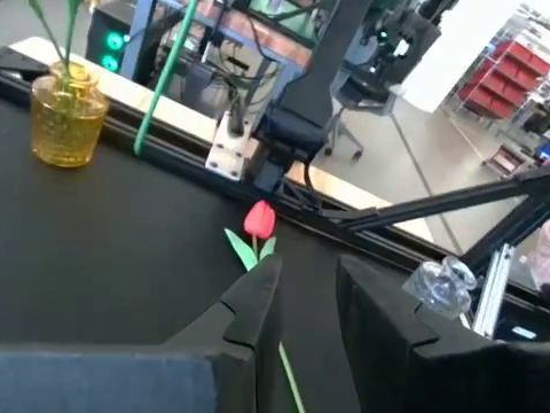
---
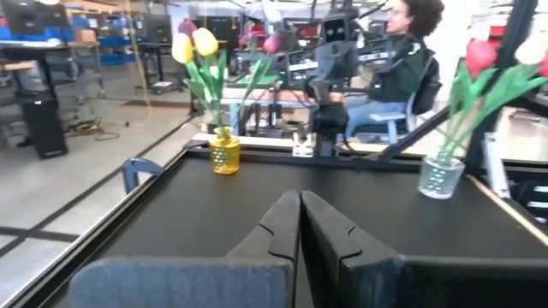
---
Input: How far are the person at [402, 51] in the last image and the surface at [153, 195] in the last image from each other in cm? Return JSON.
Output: {"result_cm": 177.8}
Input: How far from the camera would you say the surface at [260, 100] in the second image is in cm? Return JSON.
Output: {"result_cm": 173.0}
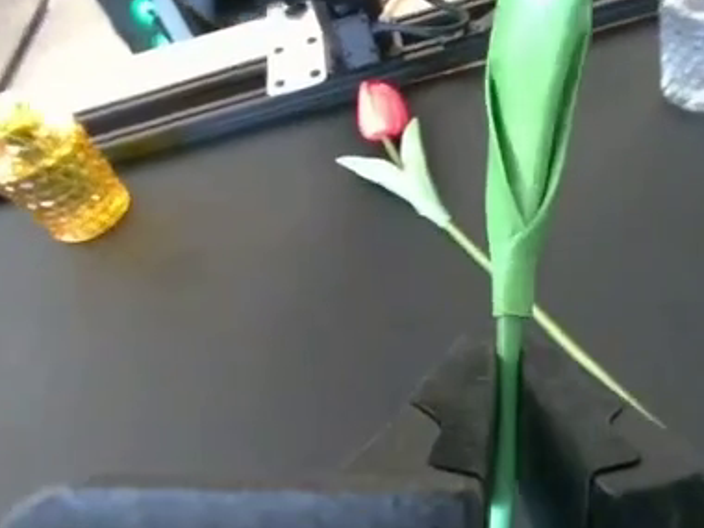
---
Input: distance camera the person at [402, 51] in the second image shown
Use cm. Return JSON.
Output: {"result_cm": 176.8}
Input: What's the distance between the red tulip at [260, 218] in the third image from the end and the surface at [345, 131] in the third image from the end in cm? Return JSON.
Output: {"result_cm": 310.3}
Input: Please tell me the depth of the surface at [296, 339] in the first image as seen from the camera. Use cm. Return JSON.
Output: {"result_cm": 37.8}
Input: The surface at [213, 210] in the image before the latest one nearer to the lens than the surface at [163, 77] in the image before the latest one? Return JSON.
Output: {"result": true}
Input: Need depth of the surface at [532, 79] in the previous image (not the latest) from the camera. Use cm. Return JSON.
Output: {"result_cm": 43.2}
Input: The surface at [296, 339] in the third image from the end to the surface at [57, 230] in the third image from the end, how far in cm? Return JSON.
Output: {"result_cm": 25.4}
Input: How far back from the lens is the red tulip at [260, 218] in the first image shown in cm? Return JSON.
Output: {"result_cm": 45.2}
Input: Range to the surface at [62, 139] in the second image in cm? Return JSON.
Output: {"result_cm": 282.4}
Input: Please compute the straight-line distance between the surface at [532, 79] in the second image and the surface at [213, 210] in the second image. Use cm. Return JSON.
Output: {"result_cm": 56.9}
